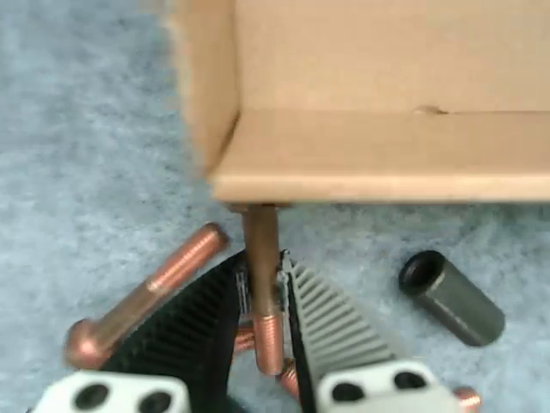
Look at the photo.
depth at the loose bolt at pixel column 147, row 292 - 13.4 cm
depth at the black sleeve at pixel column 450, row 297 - 12.3 cm
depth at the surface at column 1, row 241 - 13.5 cm
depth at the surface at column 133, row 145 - 11.9 cm
